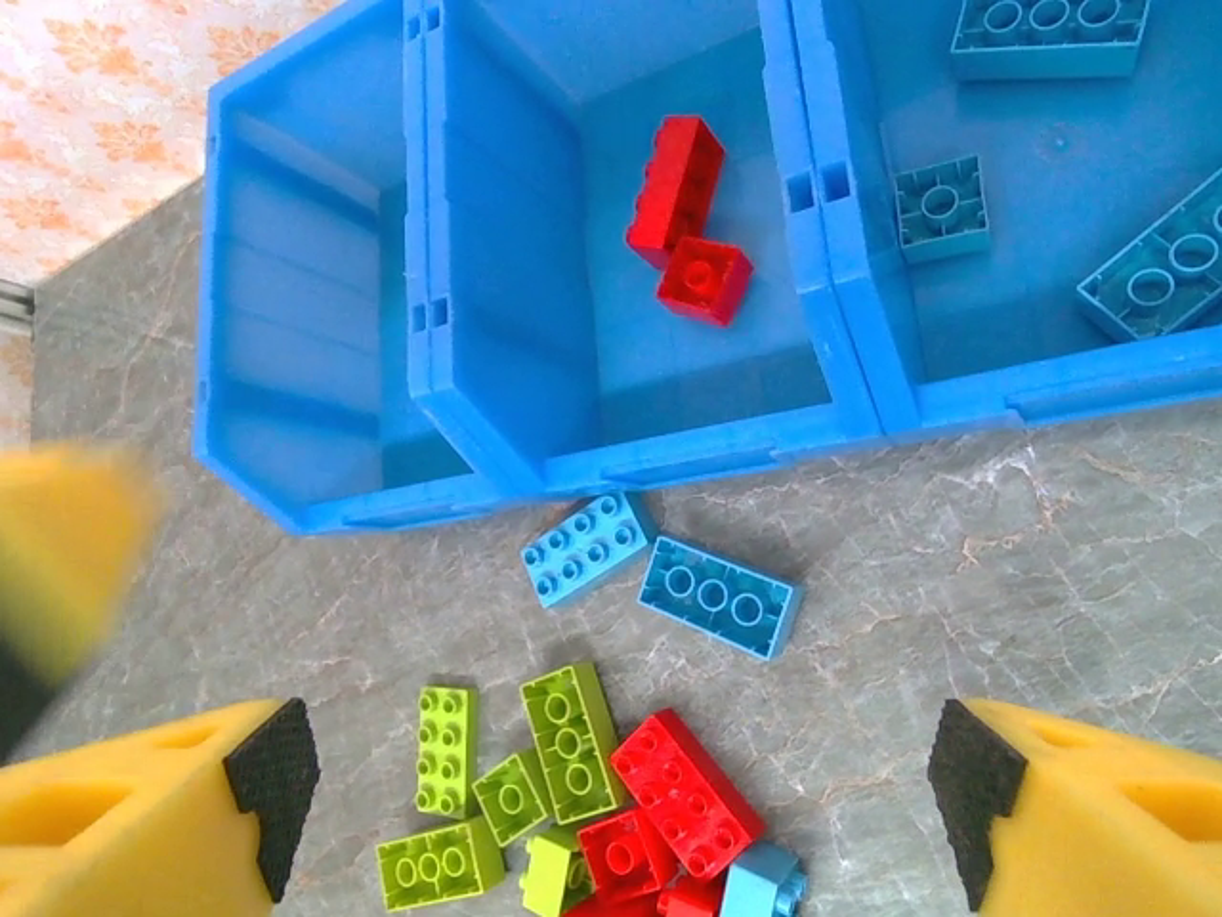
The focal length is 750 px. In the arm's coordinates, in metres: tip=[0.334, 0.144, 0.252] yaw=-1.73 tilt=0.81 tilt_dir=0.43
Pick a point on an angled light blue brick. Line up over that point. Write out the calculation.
Angled light blue brick: at (711, 593)
Going straight down, the gripper lands at: (921, 638)
Offset right in the picture ≈ -0.082 m
Offset up in the picture ≈ 0.018 m
Picture right, in the arm's axes = (cos(yaw), sin(yaw)) = (cos(-1.73), sin(-1.73)) = (-0.159, -0.987)
Picture up, in the arm's axes = (-sin(yaw), cos(yaw)) = (0.987, -0.159)
Move = offset right × picture right + offset up × picture up = -0.082 × (-0.159, -0.987) + 0.018 × (0.987, -0.159) = (0.031, 0.078) m
Target = tip + move = (0.334, 0.144) + (0.031, 0.078) = (0.365, 0.222) m
Length of the move = √(0.031² + 0.078²) = 0.084 m
Lined up to begin with (within 0.02 m)? 0.084 ≥ 0.02, so no
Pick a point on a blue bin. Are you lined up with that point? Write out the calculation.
Blue bin: at (554, 367)
Going straight down, the gripper lands at: (921, 638)
Offset right in the picture ≈ -0.143 m
Offset up in the picture ≈ 0.120 m
Picture right, in the arm's axes = (cos(yaw), sin(yaw)) = (cos(-1.73), sin(-1.73)) = (-0.159, -0.987)
Picture up, in the arm's axes = (-sin(yaw), cos(yaw)) = (0.987, -0.159)
Move = offset right × picture right + offset up × picture up = -0.143 × (-0.159, -0.987) + 0.120 × (0.987, -0.159) = (0.141, 0.122) m
Target = tip + move = (0.334, 0.144) + (0.141, 0.122) = (0.475, 0.266) m
Length of the move = √(0.141² + 0.122²) = 0.186 m
Lined up (within 0.02 m)? 0.186 ≥ 0.02, so no
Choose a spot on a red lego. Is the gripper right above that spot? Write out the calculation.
Red lego: at (663, 765)
Going straight down, the gripper lands at: (921, 638)
Offset right in the picture ≈ -0.104 m
Offset up in the picture ≈ -0.053 m
Picture right, in the arm's axes = (cos(yaw), sin(yaw)) = (cos(-1.73), sin(-1.73)) = (-0.159, -0.987)
Picture up, in the arm's axes = (-sin(yaw), cos(yaw)) = (0.987, -0.159)
Move = offset right × picture right + offset up × picture up = -0.104 × (-0.159, -0.987) + (-0.053) × (0.987, -0.159) = (-0.036, 0.111) m
Target = tip + move = (0.334, 0.144) + (-0.036, 0.111) = (0.298, 0.255) m
Length of the move = √((-0.036)² + 0.111²) = 0.117 m
Lined up (within 0.02 m)? 0.117 ≥ 0.02, so no
